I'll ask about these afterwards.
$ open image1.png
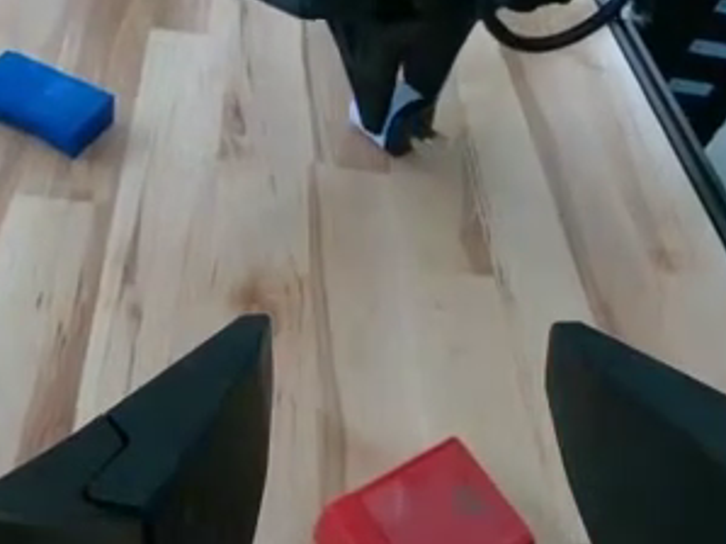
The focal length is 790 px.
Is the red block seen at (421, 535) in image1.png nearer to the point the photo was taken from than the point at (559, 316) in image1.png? Yes.
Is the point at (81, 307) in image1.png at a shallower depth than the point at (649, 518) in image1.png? No.
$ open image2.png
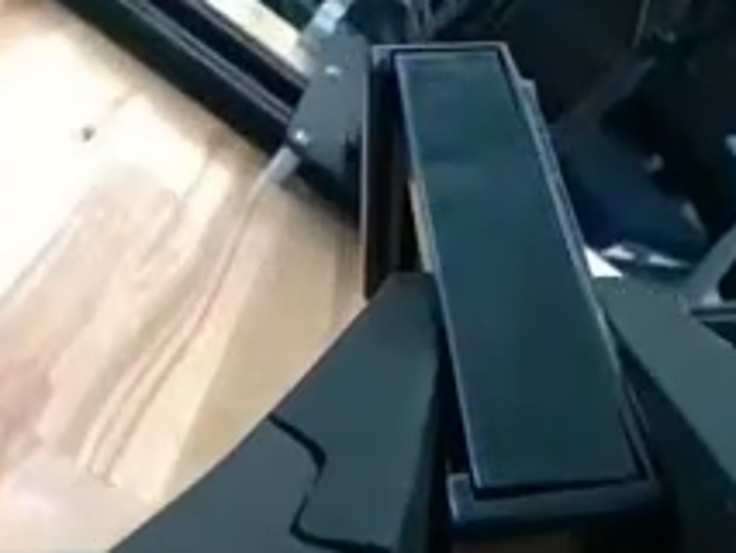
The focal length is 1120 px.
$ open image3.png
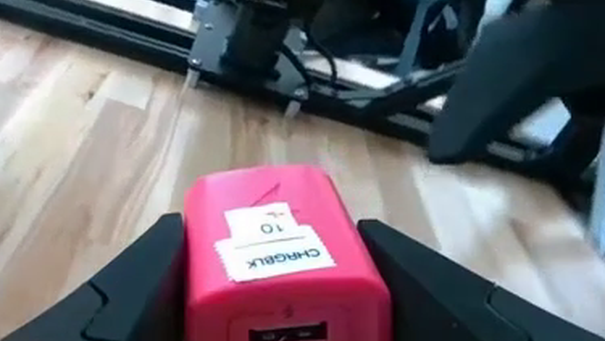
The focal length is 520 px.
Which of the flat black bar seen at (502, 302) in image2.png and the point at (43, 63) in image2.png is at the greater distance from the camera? The point at (43, 63) in image2.png.
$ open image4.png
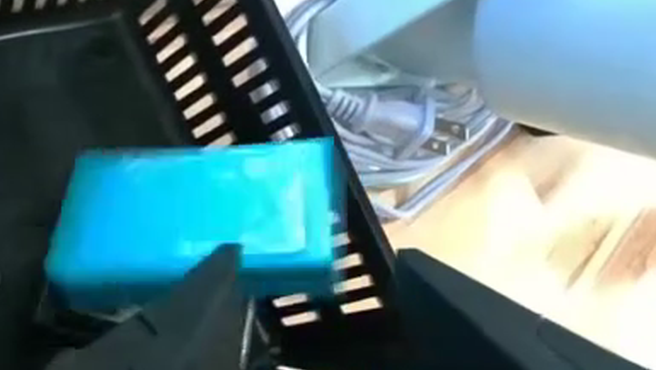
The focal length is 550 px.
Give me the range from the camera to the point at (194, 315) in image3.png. 7.8 cm.
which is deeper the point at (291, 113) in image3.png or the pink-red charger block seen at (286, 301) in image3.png The point at (291, 113) in image3.png.
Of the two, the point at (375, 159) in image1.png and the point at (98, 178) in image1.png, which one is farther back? The point at (375, 159) in image1.png.
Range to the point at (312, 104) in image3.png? 54.8 cm.
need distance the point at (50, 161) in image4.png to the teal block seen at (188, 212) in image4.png 5.3 cm.
